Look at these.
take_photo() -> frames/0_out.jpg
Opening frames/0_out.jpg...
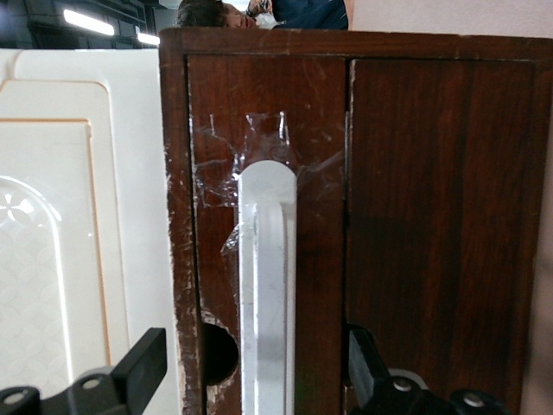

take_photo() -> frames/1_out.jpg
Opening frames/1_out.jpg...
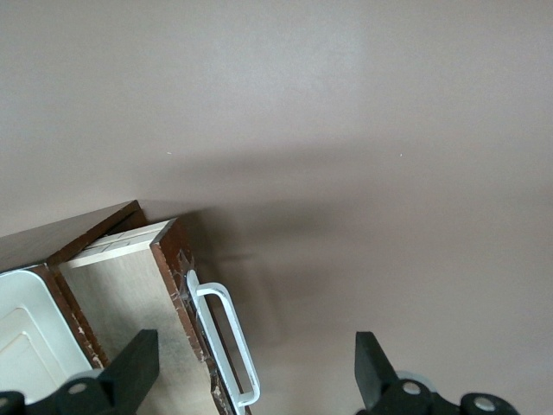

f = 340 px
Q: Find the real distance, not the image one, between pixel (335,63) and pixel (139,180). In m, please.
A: 0.321
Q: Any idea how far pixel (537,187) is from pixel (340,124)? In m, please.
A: 0.314
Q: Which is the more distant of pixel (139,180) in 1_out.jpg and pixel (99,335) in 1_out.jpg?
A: pixel (139,180) in 1_out.jpg
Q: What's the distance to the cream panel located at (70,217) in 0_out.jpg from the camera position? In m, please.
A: 0.182
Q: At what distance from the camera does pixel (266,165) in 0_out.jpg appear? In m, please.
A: 0.171
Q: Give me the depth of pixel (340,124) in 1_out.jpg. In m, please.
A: 0.467
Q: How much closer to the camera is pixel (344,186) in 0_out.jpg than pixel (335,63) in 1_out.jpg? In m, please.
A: 0.264
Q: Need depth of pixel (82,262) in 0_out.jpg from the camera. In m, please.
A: 0.186
